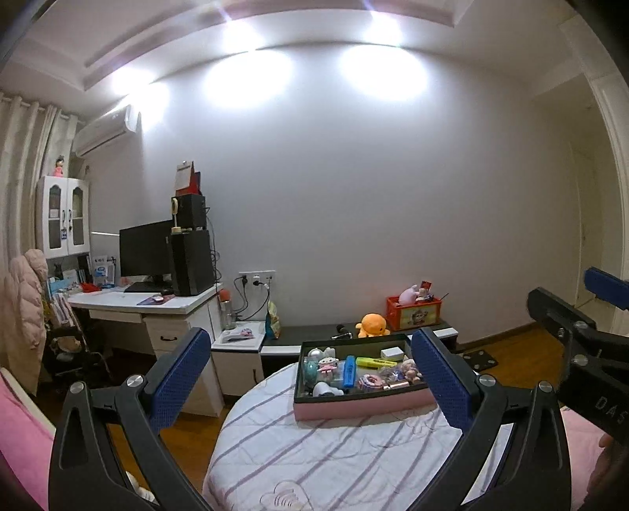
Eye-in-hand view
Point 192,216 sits 1.25 metres from the camera.
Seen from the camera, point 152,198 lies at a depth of 1.51 metres.
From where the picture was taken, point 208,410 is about 1.12 metres away.
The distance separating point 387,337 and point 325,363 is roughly 0.20 metres.
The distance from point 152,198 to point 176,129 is 0.56 metres.
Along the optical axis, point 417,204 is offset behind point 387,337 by 0.89 metres.
